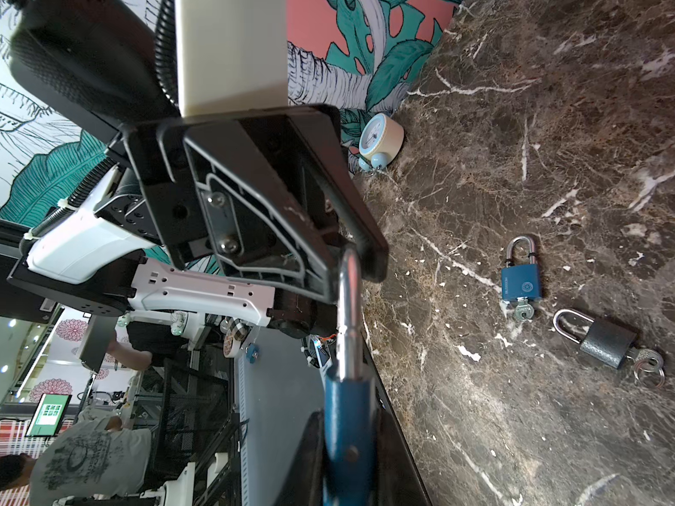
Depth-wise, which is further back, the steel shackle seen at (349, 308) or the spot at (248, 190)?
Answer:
The spot at (248, 190) sits farther back.
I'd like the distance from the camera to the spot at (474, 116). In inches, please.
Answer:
Its depth is about 17.6 inches.
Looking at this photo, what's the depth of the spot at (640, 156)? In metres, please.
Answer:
Somewhere near 0.266 metres.
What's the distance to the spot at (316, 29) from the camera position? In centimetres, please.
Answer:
56.9 centimetres.
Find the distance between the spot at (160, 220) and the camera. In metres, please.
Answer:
Somewhere near 0.130 metres.
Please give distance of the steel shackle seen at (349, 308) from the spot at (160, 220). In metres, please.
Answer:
Around 0.099 metres.
